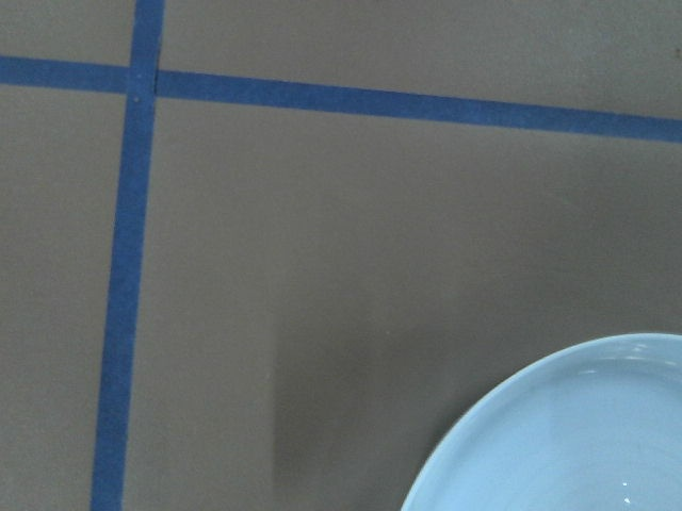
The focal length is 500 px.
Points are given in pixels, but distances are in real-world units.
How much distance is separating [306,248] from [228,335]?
0.136 ft

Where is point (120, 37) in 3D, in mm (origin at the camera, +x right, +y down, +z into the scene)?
(-78, -81, 179)

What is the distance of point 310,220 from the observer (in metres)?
0.183

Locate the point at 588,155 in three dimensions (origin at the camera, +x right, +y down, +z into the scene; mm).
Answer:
(98, -43, 197)

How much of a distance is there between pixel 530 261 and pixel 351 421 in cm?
9.0

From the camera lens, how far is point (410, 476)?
18.7cm

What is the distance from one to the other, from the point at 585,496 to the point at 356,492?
0.089m

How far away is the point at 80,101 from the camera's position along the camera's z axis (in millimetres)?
176

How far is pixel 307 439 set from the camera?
0.588 feet

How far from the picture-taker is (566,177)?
19.5 cm

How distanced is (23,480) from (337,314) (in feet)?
0.398

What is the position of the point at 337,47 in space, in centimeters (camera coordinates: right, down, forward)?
(-0.1, -8.2, 18.8)

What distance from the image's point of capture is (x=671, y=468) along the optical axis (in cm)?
19.7

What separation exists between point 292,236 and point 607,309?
0.414 ft

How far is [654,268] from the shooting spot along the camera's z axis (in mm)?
199

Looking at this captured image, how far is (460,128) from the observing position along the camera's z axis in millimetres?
192

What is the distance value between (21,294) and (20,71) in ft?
0.255

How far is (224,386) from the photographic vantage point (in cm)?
17.6
